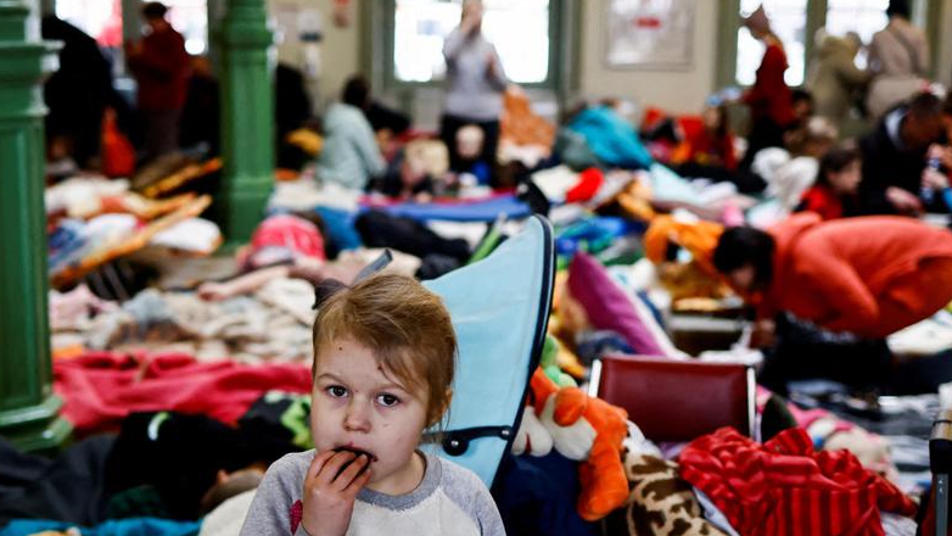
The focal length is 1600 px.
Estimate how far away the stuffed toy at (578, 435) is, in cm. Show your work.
Edge pixels: (516, 434), (629, 494)
True span: about 19.0 cm
Span in the image = sqrt((629 - 516)^2 + (494 - 434)^2) = 128 px
Distance from the camera = focal length * true span / span in the image = 1600 * 19.0 / 128 = 237.5 cm
